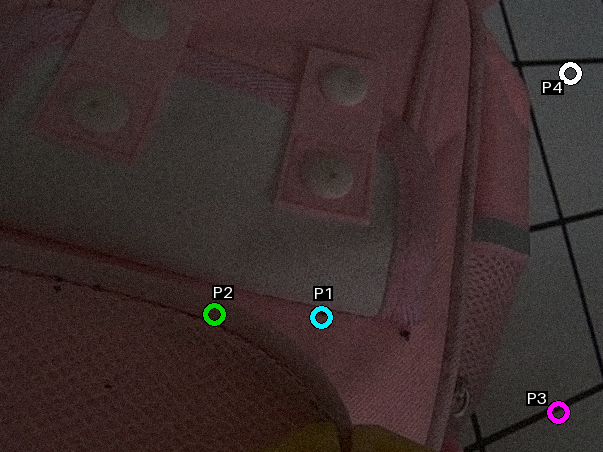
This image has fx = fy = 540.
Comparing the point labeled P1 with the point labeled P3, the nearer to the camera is the point labeled P1.
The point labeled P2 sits 10 centimeters from the camera.
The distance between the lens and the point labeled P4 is 35 centimeters.
